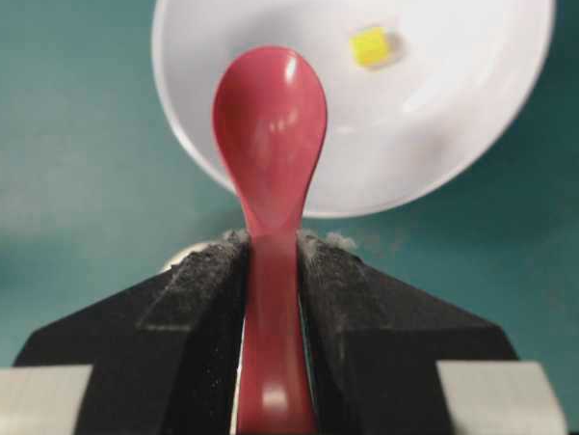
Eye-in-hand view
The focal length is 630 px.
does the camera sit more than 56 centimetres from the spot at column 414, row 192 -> no
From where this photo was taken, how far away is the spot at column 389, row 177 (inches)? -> 9.9 inches.
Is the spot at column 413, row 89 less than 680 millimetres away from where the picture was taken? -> yes
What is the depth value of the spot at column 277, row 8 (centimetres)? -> 28.4 centimetres or so.
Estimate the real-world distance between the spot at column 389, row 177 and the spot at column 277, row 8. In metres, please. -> Roughly 0.096 metres in a straight line.
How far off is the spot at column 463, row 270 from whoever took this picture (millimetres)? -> Around 280 millimetres.
